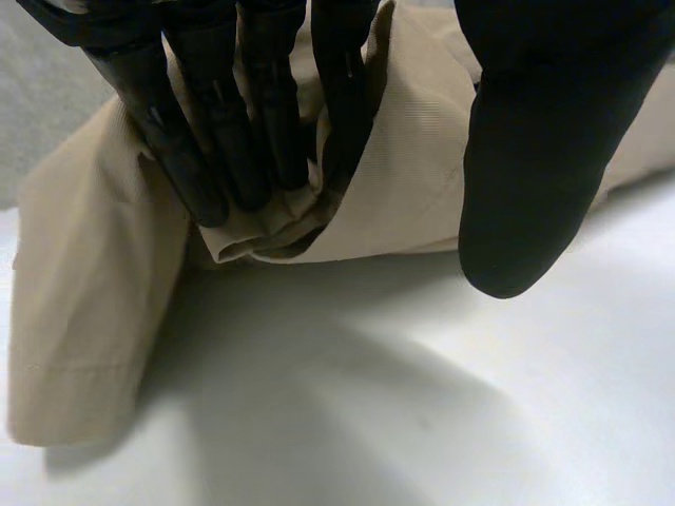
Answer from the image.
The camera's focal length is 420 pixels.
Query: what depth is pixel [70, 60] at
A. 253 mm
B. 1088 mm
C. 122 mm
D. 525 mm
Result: D. 525 mm
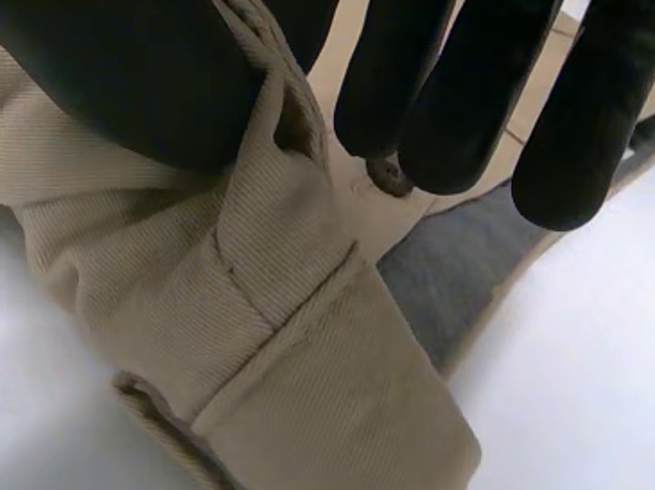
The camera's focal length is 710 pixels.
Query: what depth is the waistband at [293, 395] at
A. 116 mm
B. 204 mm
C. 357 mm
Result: A. 116 mm
